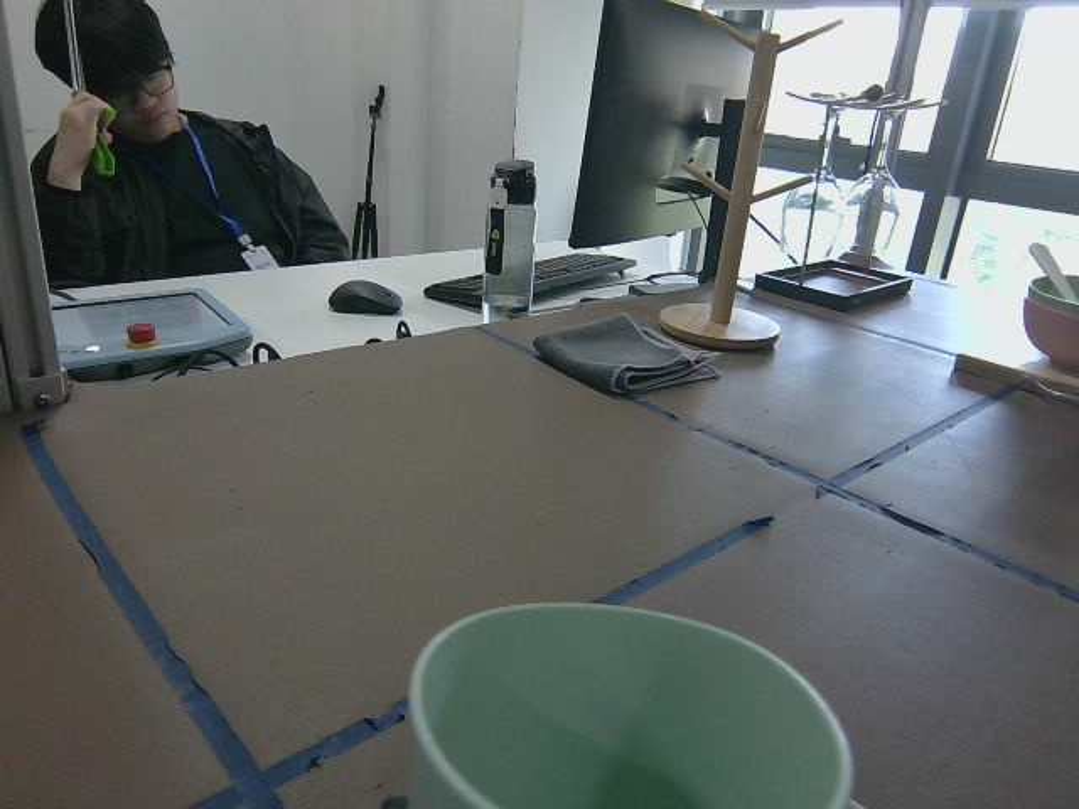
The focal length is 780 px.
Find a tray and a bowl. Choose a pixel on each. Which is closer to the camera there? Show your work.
Tray: at (837, 285), depth ≈ 103.3 cm
Bowl: at (1051, 324), depth ≈ 74.5 cm
Comparison: 74.5 < 103.3
Closer to the camera: bowl
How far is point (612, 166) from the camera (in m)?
1.021
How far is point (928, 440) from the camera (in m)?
0.610
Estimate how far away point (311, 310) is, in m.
1.146
